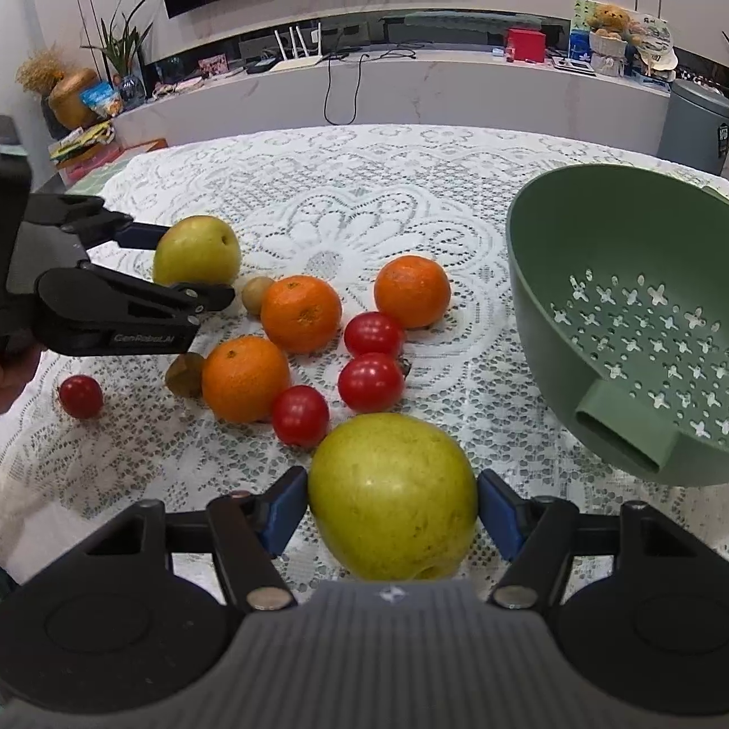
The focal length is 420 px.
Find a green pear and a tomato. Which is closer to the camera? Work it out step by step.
Green pear: at (392, 484), depth ≈ 12.1 cm
Tomato: at (298, 411), depth ≈ 19.5 cm
Comparison: 12.1 < 19.5
Closer to the camera: green pear
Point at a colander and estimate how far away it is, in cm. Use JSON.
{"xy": [678, 340], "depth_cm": 22.9}
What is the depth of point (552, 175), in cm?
20.1
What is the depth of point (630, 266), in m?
0.246
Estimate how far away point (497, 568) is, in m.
0.165
